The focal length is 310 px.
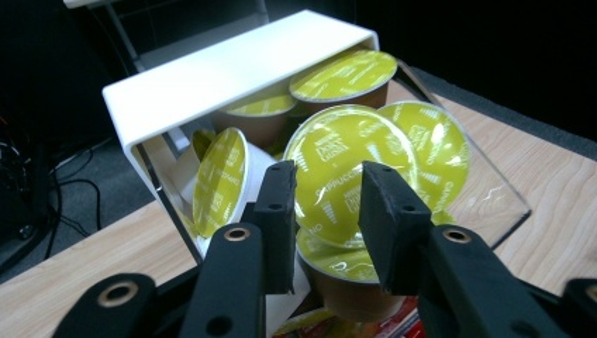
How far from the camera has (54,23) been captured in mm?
1139

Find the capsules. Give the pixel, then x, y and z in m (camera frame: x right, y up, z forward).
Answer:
(423, 141), at (0.054, 0.012, 0.133)

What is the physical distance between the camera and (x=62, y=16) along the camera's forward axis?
3.667 feet

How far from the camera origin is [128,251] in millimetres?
393

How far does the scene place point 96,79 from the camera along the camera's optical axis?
1.317 m

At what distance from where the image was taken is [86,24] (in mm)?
1402

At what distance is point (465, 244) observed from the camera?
0.065m

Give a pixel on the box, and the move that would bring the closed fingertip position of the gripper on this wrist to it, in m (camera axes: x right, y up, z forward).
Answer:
[233, 64], offset (-0.044, 0.063, 0.047)

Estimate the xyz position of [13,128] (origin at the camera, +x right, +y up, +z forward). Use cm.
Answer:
(-136.4, 19.4, 145.1)

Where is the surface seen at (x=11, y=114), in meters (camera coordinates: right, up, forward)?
(-1.378, 0.263, 1.459)

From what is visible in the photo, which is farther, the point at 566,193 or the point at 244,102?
the point at 566,193

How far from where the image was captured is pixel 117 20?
136.3 centimetres

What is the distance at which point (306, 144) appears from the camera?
103 millimetres

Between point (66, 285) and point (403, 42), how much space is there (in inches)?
75.47

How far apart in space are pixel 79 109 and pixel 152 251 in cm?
141.0

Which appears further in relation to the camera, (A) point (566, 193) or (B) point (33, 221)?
(B) point (33, 221)

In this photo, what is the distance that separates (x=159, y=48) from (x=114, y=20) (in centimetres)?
25.4

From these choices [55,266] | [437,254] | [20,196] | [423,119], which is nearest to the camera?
[437,254]

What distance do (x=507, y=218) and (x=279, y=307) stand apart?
0.342ft
